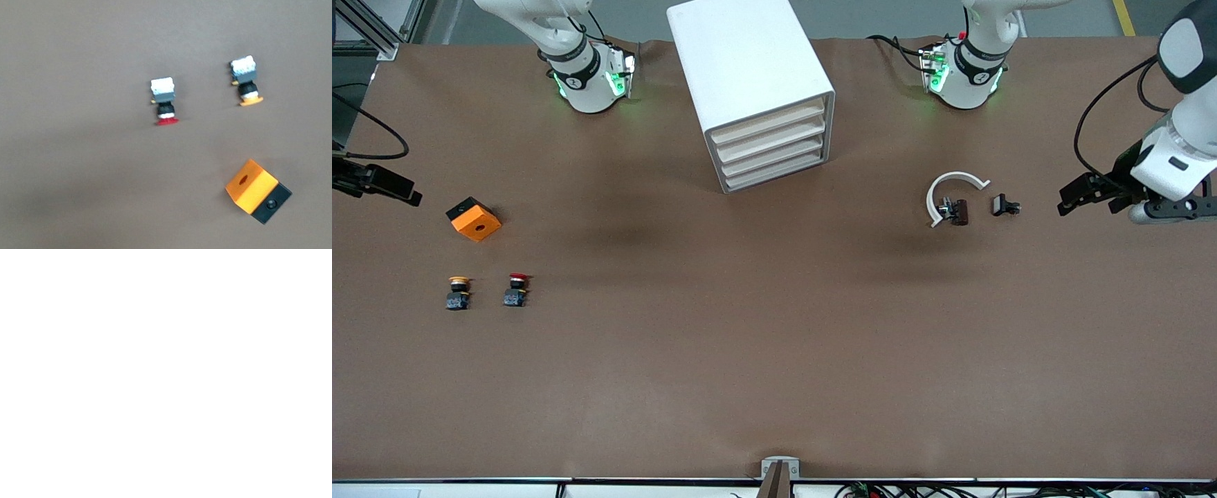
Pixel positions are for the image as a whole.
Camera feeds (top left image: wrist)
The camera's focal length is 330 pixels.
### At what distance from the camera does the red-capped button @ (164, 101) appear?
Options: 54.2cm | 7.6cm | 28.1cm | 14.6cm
54.2cm

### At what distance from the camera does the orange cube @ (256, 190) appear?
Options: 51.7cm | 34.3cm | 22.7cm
51.7cm

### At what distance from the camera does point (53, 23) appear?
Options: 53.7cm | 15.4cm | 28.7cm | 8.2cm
53.7cm

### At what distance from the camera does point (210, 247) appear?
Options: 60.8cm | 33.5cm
60.8cm

